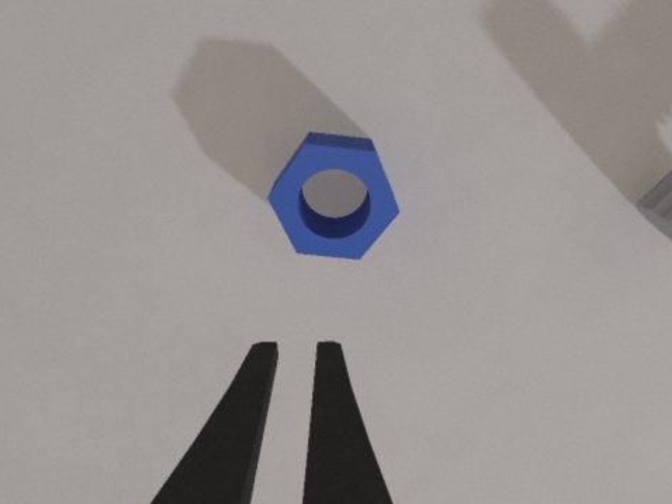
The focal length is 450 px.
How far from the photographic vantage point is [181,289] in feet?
0.514

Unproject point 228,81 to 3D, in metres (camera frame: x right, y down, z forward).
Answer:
(-0.030, -0.048, 0.127)

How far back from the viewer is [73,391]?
6.95 inches

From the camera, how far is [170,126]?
13.3 cm

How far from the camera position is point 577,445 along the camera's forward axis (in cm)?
18.8

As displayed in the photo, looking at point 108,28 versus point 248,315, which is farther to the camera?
point 248,315

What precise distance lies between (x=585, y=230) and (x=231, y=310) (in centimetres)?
12.2

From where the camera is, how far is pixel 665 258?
0.150 metres

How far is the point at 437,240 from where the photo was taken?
0.148 meters

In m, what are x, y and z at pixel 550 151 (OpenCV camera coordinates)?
(0.065, -0.030, 0.135)

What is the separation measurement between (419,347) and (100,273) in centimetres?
11.5

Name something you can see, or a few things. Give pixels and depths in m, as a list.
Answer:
- nut (333, 230): 0.135 m

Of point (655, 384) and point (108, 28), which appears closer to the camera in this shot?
point (108, 28)

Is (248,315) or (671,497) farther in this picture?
(671,497)

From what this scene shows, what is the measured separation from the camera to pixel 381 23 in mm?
121

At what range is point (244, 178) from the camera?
13.9 centimetres

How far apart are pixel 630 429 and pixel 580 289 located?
7.5 cm

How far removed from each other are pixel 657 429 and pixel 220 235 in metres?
0.190
